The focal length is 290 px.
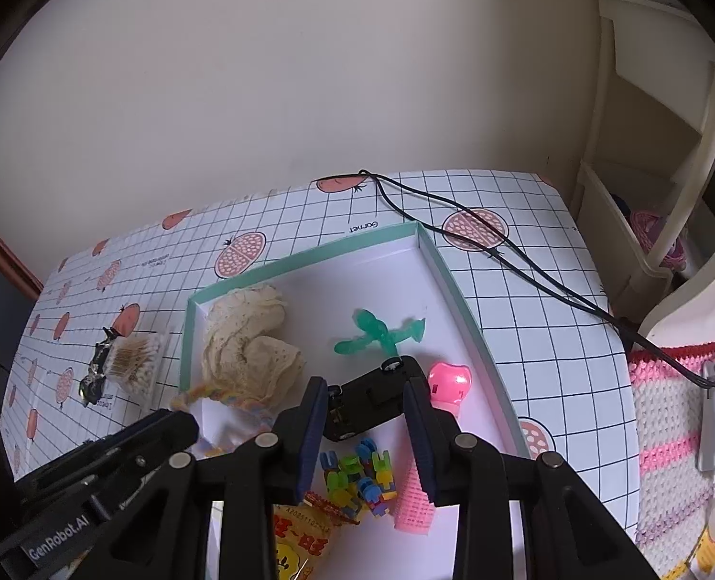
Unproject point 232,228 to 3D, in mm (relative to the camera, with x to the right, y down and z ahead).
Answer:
(-161, -81, 352)

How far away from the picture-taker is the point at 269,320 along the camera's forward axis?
0.693ft

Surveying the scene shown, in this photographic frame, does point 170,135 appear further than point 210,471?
Yes

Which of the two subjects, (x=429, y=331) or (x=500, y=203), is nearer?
(x=429, y=331)

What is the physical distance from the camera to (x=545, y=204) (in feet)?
0.90

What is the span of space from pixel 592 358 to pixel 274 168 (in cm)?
45.1

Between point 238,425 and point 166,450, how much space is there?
0.347ft

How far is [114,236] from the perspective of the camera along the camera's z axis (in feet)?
1.55

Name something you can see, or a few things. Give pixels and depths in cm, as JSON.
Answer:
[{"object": "black toy car", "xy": [371, 401], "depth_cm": 16.6}, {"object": "mint-edged white cardboard tray", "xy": [446, 277], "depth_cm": 21.5}]

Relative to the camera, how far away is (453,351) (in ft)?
0.66

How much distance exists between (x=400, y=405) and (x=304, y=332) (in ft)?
0.35

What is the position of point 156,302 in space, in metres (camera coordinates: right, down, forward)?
(-0.253, 0.012, 0.307)

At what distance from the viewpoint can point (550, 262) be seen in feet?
0.76

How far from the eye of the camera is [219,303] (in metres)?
0.24

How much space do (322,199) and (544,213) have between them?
258mm

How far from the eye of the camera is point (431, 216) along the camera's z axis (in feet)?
0.95

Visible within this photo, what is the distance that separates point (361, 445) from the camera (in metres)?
0.15

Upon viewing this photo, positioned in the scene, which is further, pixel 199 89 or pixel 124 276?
pixel 124 276
